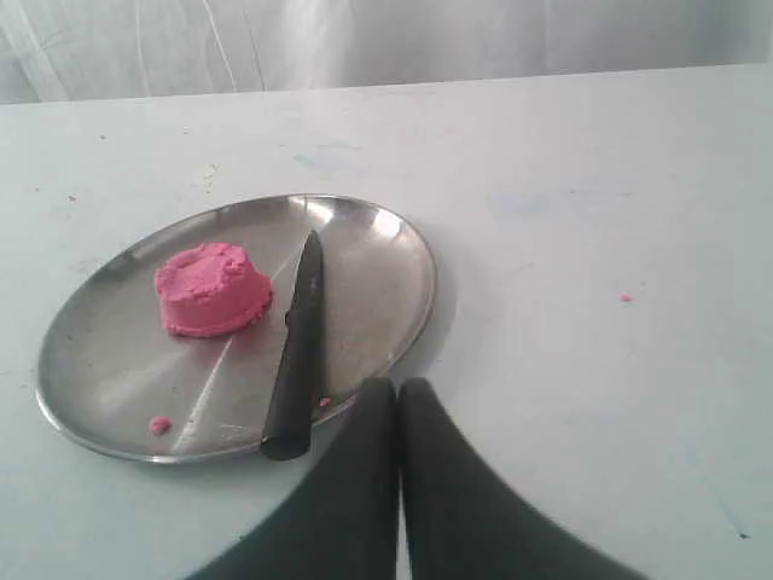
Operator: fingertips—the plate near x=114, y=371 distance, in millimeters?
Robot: 298 mm
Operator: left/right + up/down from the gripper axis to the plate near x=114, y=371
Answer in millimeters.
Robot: 164 mm to the left; 117 mm down
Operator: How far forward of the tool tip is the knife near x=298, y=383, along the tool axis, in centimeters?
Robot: 17.6 cm
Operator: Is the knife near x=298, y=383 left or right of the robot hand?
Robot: left
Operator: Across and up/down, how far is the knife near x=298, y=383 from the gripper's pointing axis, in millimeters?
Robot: 45 mm to the left; 99 mm down
